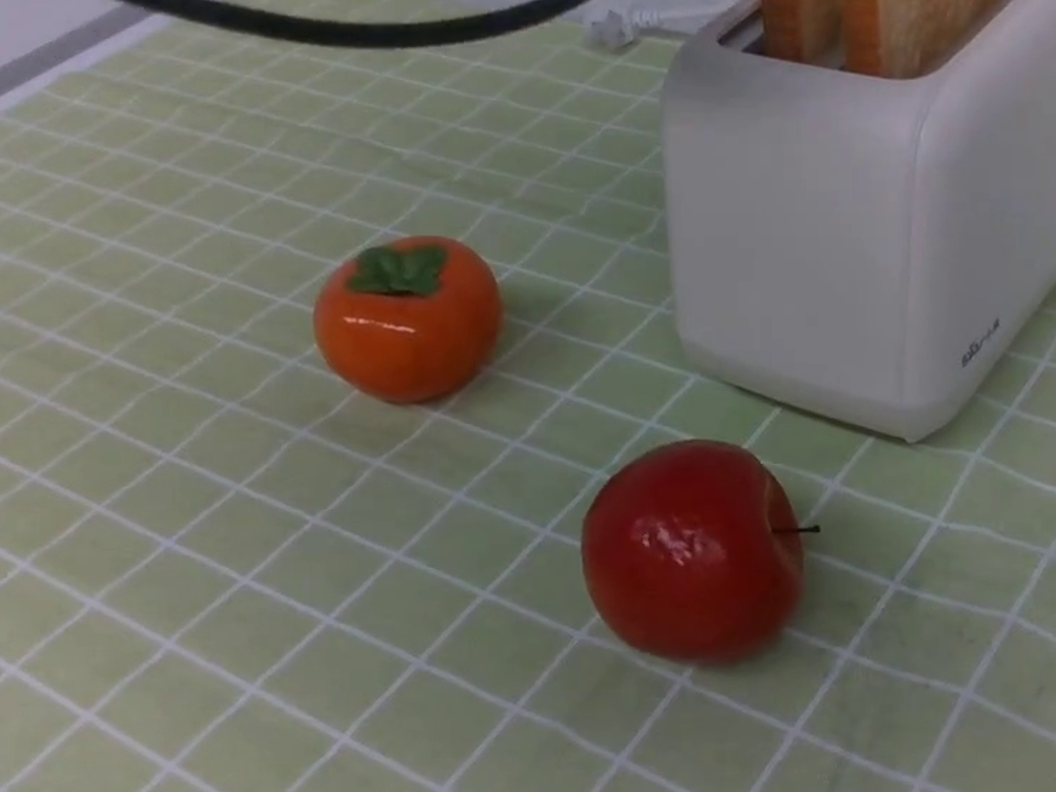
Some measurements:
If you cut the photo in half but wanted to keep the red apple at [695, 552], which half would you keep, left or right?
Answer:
right
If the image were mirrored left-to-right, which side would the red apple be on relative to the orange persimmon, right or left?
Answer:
left
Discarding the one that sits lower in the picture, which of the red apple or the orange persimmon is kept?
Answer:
the orange persimmon
